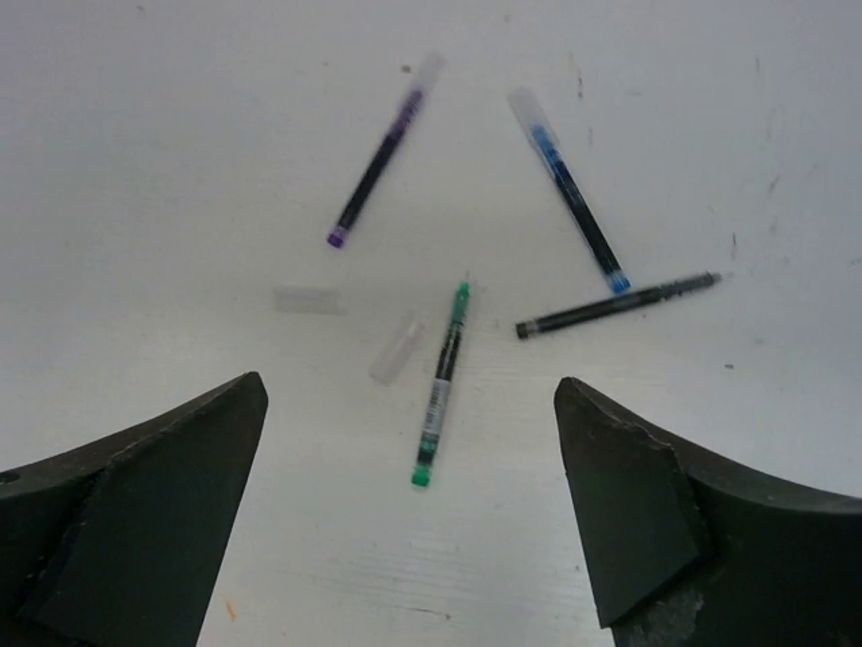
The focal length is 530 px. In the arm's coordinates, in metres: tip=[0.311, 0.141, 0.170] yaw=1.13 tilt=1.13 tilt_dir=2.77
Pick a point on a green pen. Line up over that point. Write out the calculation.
Green pen: at (435, 411)
Spot straight below the gripper: (458, 426)
Error right in the picture ≈ -0.012 m
Error up in the picture ≈ 0.007 m
Picture right, in the arm's axes = (cos(yaw), sin(yaw)) = (cos(1.13), sin(1.13)) = (0.427, 0.904)
Picture up, in the arm's axes = (-sin(yaw), cos(yaw)) = (-0.904, 0.427)
Move = error right * picture right + error up * picture up = -0.012 * (0.427, 0.904) + 0.007 * (-0.904, 0.427) = (-0.011, -0.008) m
New position = tip + move = (0.311, 0.141) + (-0.011, -0.008) = (0.300, 0.133) m
Length of the move = sqrt((-0.011)^2 + (-0.008)^2) = 0.014 m
Lined up to begin with (within 0.02 m)? 0.014 < 0.02, so yes
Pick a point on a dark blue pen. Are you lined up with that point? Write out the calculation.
Dark blue pen: at (521, 100)
Spot straight below the gripper: (458, 426)
Error right in the picture ≈ 0.042 m
Error up in the picture ≈ 0.200 m
Picture right, in the arm's axes = (cos(yaw), sin(yaw)) = (cos(1.13), sin(1.13)) = (0.427, 0.904)
Picture up, in the arm's axes = (-sin(yaw), cos(yaw)) = (-0.904, 0.427)
Move = error right * picture right + error up * picture up = 0.042 * (0.427, 0.904) + 0.200 * (-0.904, 0.427) = (-0.163, 0.123) m
New position = tip + move = (0.311, 0.141) + (-0.163, 0.123) = (0.148, 0.264) m
Length of the move = sqrt((-0.163)^2 + 0.123^2) = 0.204 m
Lined up (within 0.02 m)? 0.204 >= 0.02, so no
